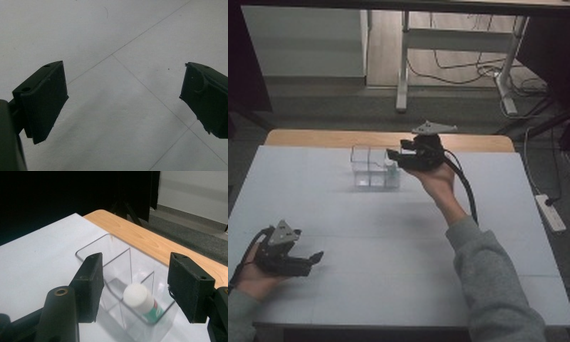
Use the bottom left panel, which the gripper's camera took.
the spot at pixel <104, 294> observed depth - 19.6cm
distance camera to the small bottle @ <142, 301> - 14.5cm
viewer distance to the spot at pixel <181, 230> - 149.4cm
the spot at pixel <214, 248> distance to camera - 125.4cm
